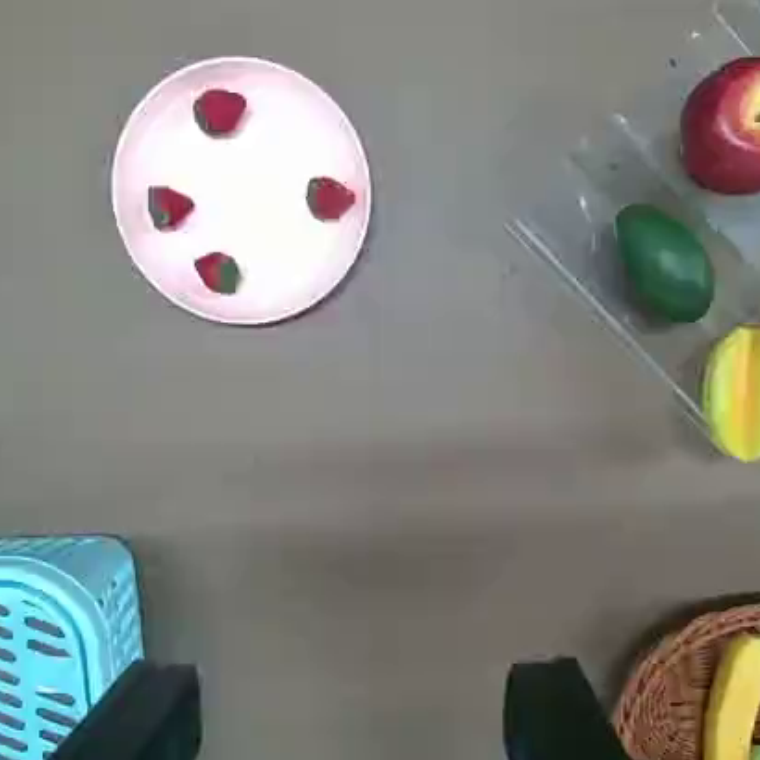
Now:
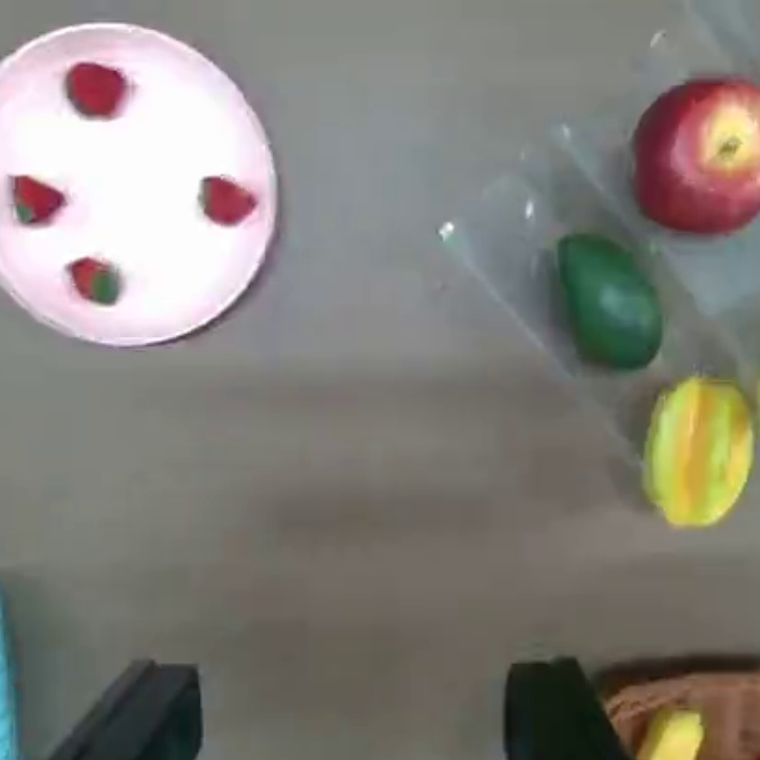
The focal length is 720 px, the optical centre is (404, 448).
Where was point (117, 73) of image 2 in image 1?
[239, 97]
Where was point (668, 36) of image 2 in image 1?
[701, 33]
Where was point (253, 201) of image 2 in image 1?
[351, 198]
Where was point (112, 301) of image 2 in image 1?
[233, 289]
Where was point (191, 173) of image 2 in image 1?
[299, 176]
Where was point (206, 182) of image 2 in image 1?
[313, 183]
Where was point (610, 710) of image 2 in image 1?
[682, 642]
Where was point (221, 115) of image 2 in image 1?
[323, 127]
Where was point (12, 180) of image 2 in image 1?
[152, 191]
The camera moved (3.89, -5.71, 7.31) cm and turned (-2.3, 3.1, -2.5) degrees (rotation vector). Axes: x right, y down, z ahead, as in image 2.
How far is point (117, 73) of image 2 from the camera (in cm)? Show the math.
In image 1: (239, 97)
Lens distortion: small
With the camera's turn undone = (239, 97) rotated by (2.3, -3.1, 2.5) degrees = (210, 47)
Disparity in x = 210 - 117 = 93 px
Pixels from centre = 210 - 404 = -194 px
Depth = (focal length * move right - pixels from centre * move ahead) / disparity = (720 * 3.89 - (-194) * 7.31) / 93 = (2800.8 - (-1418.14)) / 93 = 4218.94 / 93 = 45.4 cm
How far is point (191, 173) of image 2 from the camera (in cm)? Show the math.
In image 1: (299, 176)
Lens distortion: small
With the camera's turn undone = (299, 176) rotated by (2.3, -3.1, 2.5) degrees = (270, 134)
Disparity in x = 270 - 191 = 79 px
Pixels from centre = 270 - 404 = -134 px
Depth = (focal length * move right - pixels from centre * move ahead) / disparity = (720 * 3.89 - (-134) * 7.31) / 79 = (2800.8 - (-979.54)) / 79 = 3780.34 / 79 = 47.9 cm
